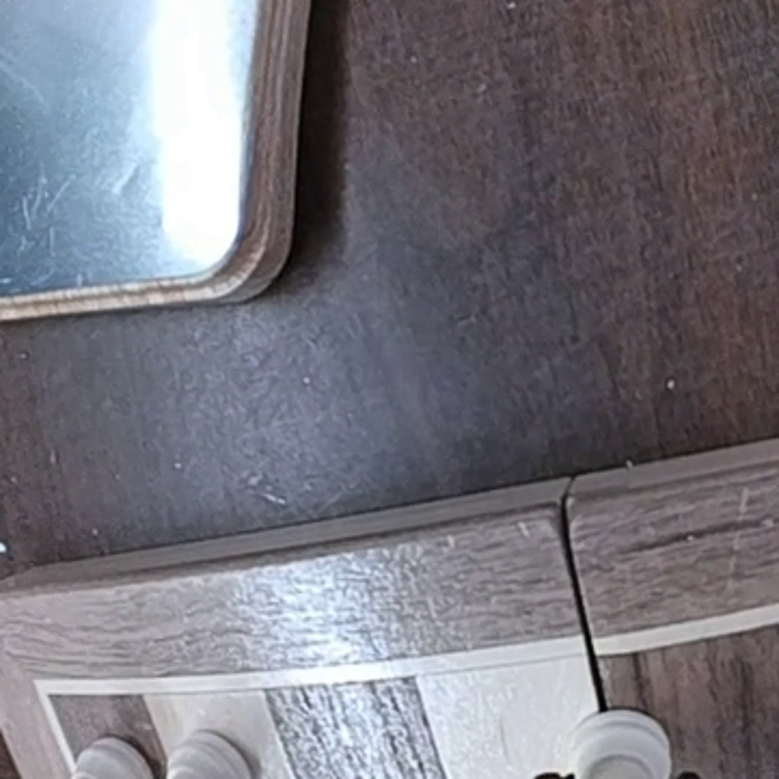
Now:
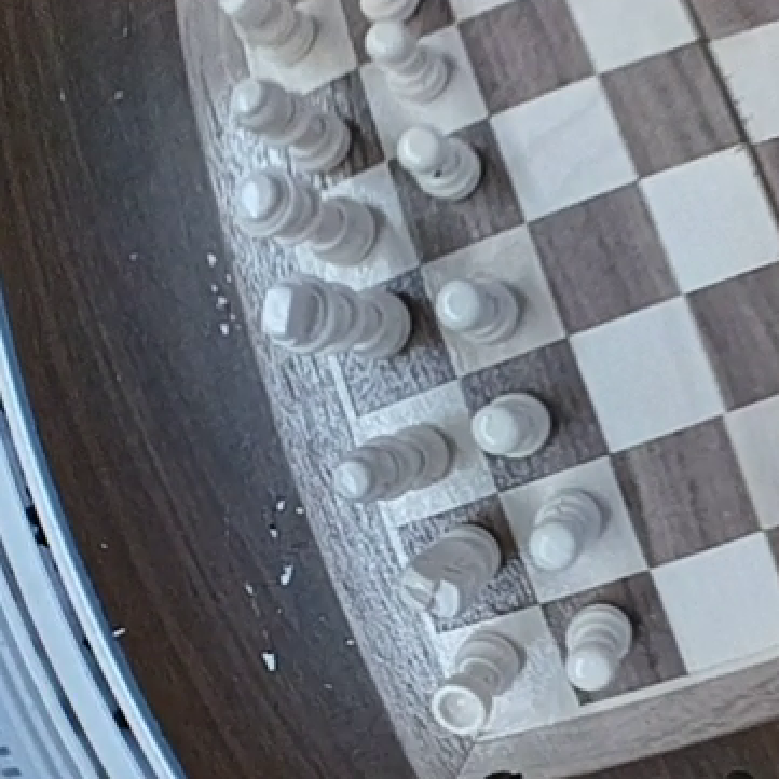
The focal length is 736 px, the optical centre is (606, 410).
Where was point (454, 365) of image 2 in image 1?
out of view
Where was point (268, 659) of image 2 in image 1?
out of view
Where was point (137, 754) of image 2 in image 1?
out of view
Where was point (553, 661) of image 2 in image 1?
out of view
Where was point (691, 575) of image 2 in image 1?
out of view
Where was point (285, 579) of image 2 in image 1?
out of view
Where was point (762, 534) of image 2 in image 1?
out of view
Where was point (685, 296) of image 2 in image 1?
out of view
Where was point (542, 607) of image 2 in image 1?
out of view
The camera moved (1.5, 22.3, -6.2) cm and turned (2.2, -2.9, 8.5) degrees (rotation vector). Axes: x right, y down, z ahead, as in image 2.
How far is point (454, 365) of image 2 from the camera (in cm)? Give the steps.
In image 1: out of view, so can't triangulate
Depth by eye ≈ 18.2 cm
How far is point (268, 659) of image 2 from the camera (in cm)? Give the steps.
In image 1: out of view, so can't triangulate
Depth by eye ≈ 21.8 cm
